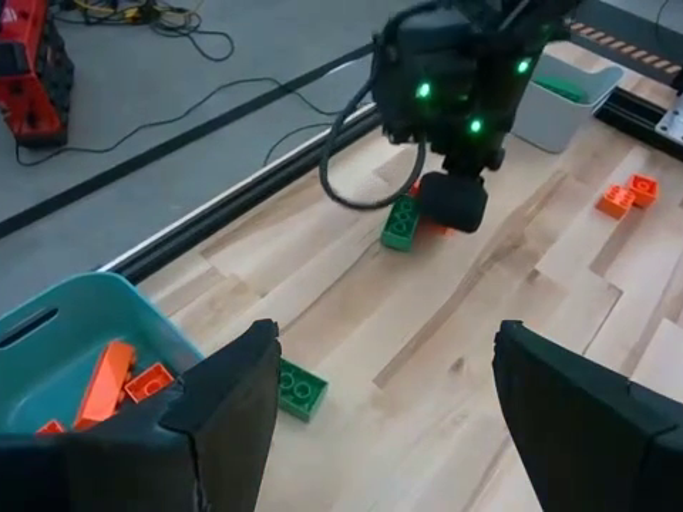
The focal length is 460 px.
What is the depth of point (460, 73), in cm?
33.2
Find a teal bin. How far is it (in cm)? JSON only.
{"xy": [6, 383], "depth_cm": 35.2}
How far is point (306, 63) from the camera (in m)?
2.232
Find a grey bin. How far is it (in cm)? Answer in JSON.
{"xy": [549, 120], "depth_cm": 59.1}
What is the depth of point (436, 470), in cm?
36.7
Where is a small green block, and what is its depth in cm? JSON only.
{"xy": [303, 386], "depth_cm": 38.0}
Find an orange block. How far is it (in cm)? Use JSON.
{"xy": [117, 357], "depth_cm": 36.8}
